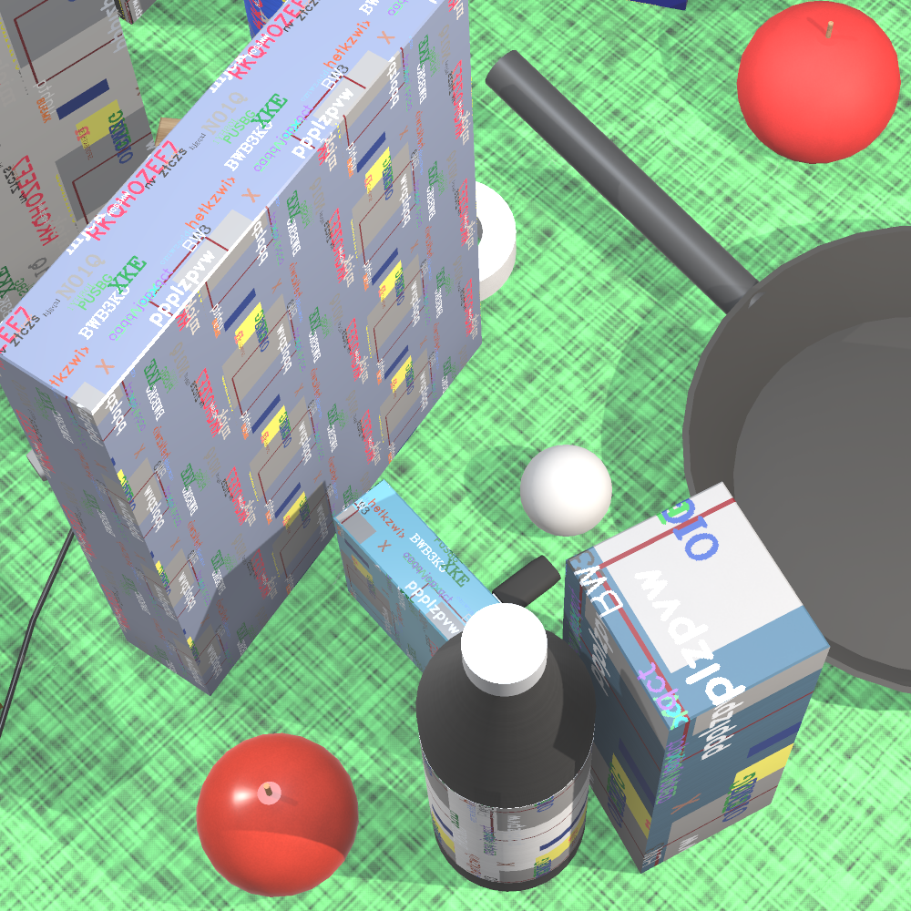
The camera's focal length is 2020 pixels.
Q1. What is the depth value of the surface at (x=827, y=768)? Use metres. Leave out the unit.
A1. 0.900

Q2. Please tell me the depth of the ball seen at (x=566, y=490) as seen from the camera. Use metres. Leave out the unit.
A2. 0.919

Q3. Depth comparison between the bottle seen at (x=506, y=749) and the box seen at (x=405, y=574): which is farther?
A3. box

